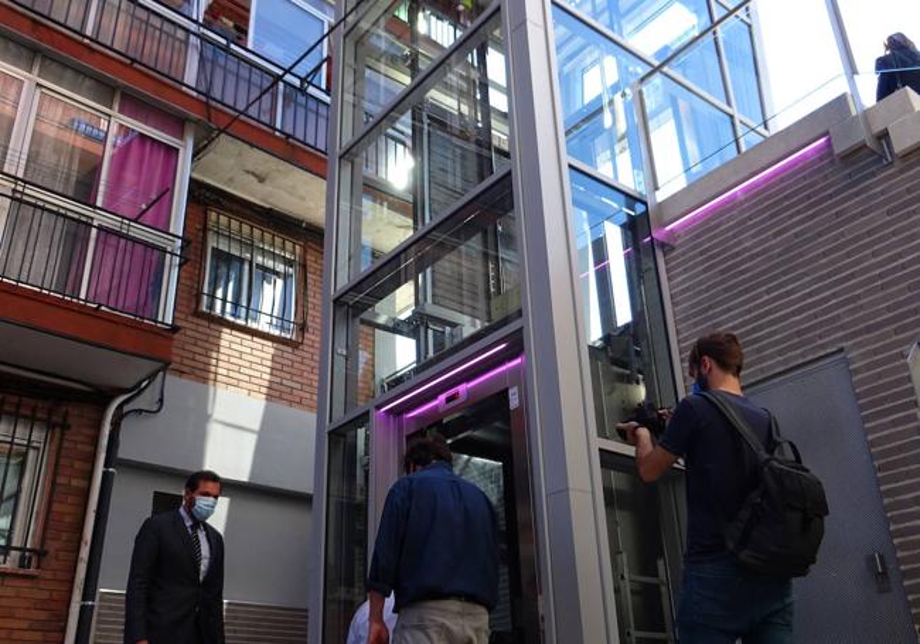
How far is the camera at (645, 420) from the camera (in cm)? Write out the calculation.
Endpoints: (616, 429), (665, 429)
Real span ≈ 22.1 cm
Span in the image = 665 - 616 = 49 px
Focal length ≈ 890 px
Distance from the camera = focal length * real span / span in the image = 890 * 22.1 / 49 = 401.4 cm
